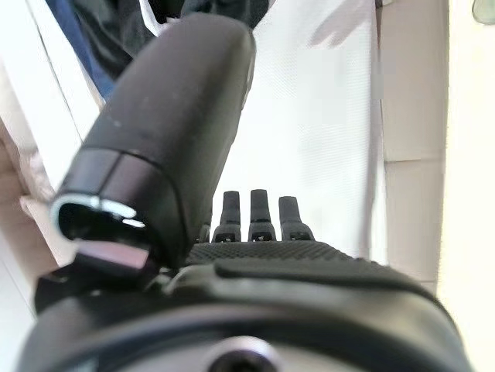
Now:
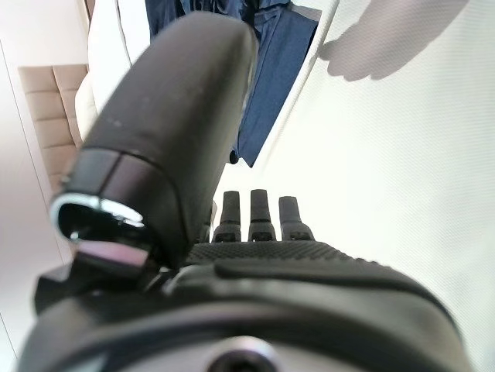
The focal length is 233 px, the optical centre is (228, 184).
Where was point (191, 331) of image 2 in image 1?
on the gripper
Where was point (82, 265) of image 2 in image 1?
on the gripper
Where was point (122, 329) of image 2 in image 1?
on the gripper
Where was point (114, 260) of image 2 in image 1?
on the gripper
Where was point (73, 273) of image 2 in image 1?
on the gripper
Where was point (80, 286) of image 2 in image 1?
on the gripper
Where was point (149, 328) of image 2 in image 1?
on the gripper
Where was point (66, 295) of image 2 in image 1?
on the gripper
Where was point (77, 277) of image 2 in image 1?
on the gripper
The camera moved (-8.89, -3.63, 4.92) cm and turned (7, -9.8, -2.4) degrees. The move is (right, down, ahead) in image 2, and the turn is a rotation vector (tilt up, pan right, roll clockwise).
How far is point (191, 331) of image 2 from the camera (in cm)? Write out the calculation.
Same point in image 1: it moves with the camera, so can't triangulate
Estimated depth ≈ 5.0 cm
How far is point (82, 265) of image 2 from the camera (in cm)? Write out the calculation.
Same point in image 1: it moves with the camera, so can't triangulate
Estimated depth ≈ 5.6 cm
